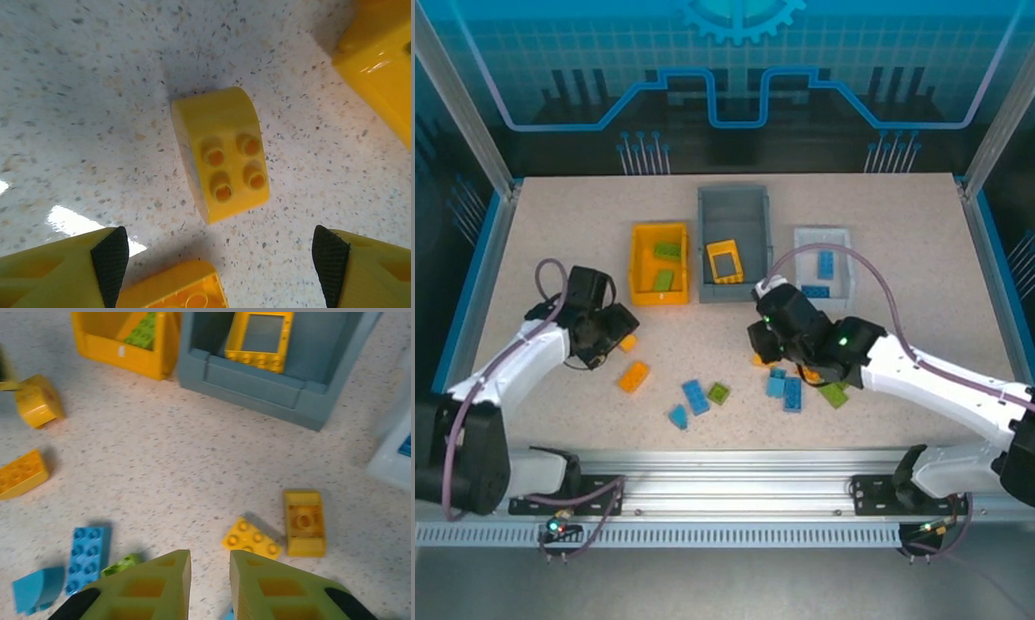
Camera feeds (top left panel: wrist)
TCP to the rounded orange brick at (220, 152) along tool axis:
3cm.
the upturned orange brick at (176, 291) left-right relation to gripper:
Left.
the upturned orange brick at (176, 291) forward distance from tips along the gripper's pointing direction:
2cm.
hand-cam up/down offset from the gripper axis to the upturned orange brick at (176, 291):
Down 6cm.
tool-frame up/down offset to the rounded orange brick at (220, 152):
Up 2cm.
